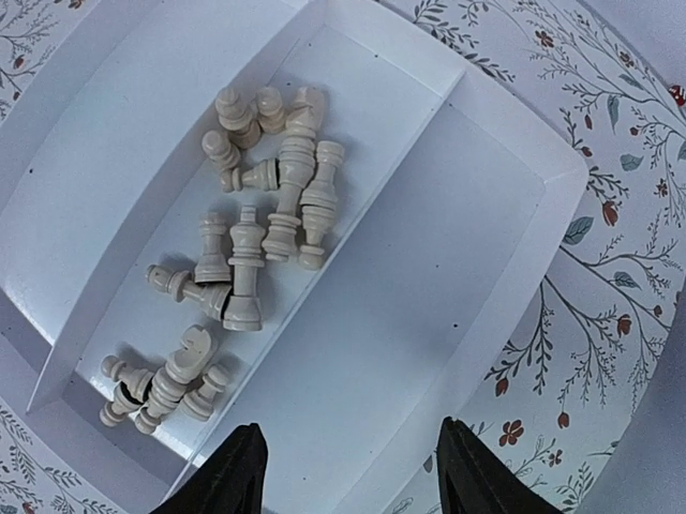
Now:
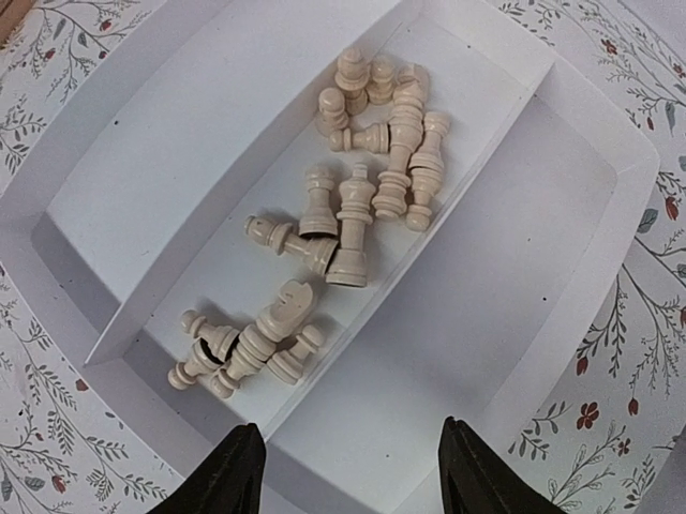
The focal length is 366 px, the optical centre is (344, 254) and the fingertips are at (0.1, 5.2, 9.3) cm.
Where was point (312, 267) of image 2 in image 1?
[208, 313]
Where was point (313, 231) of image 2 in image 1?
[205, 281]
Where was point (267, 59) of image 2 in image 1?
[163, 92]
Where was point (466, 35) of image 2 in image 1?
[373, 44]
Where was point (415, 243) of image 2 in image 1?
[310, 282]
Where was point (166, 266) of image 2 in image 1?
[82, 319]
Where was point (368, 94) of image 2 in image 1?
[260, 126]
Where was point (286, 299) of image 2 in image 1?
[188, 345]
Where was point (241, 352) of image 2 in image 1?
[155, 395]
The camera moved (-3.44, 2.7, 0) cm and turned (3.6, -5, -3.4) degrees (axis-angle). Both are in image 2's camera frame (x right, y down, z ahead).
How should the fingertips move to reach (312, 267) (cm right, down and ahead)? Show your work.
In image 1: (208, 313)
Lens distortion: too large to triangulate
Estimated depth ≈ 15.4 cm
Right of the camera = (x − centre x) × depth / focal length = (312 − 344) × 15.4 / 366 = -1.3 cm
Down from the camera = (y − centre y) × depth / focal length = (267 − 254) × 15.4 / 366 = 0.5 cm
Offset = (right, down, depth) − fingertips = (-1.3, 0.5, 15.4) − (0.1, 5.2, 9.3) = (-1.4, -4.7, 6.1) cm
Between the fingers? no
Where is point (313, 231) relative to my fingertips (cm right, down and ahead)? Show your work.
In image 1: (205, 281)
Lens distortion: too large to triangulate
Estimated depth ≈ 15.3 cm
Right of the camera = (x − centre x) × depth / focal length = (313 − 344) × 15.3 / 366 = -1.3 cm
Down from the camera = (y − centre y) × depth / focal length = (231 − 254) × 15.3 / 366 = -1.0 cm
Offset = (right, down, depth) − fingertips = (-1.3, -1.0, 15.3) − (0.1, 5.2, 9.3) = (-1.4, -6.2, 6.0) cm
Between the fingers? no
